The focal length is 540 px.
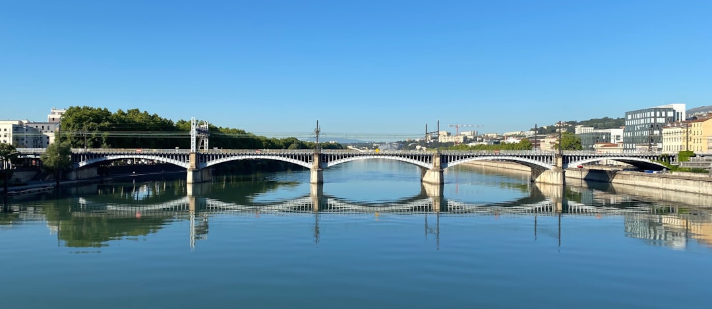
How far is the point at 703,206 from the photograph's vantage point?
154 ft

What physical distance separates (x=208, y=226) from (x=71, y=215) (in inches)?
516

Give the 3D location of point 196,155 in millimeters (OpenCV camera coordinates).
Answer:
(-22270, 184, 76188)

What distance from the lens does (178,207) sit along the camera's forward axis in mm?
46844

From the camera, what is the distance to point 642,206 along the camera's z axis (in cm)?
4803

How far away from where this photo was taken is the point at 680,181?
60438 millimetres

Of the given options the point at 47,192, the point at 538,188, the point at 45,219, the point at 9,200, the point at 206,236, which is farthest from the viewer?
the point at 538,188

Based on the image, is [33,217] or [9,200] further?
[9,200]

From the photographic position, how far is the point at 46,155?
66125mm

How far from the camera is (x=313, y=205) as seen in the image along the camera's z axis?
1944 inches

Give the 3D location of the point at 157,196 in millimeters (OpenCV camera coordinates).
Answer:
(-21164, 4437, 58188)

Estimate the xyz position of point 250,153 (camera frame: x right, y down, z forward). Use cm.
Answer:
(-1478, -9, 7656)

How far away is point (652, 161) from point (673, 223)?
41.4 meters

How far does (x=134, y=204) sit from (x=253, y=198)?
37.8 ft

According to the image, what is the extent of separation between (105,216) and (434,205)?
27246 mm

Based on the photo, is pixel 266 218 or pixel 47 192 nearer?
pixel 266 218

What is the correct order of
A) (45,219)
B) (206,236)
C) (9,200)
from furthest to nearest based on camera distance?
(9,200) > (45,219) > (206,236)

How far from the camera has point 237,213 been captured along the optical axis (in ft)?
140

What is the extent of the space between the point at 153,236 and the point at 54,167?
42.1 metres

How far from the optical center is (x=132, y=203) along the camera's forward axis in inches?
1981

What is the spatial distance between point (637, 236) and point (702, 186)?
31.1m

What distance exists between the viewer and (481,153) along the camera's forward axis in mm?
77000

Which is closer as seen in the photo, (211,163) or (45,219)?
(45,219)
